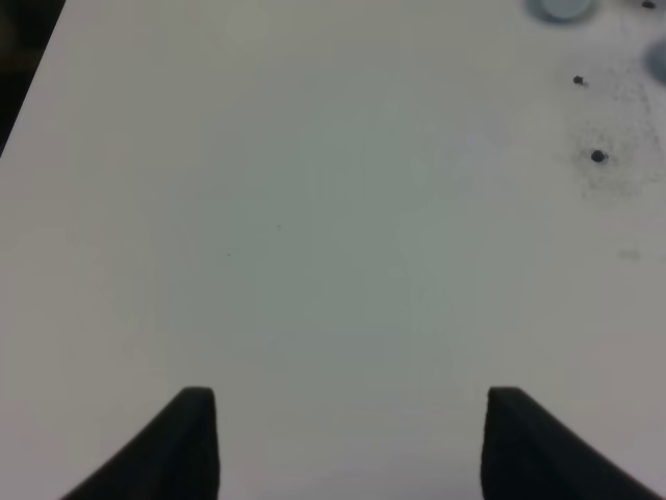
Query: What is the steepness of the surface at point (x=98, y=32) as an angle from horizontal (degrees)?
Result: about 0 deg
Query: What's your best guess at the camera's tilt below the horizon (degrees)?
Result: about 56 deg
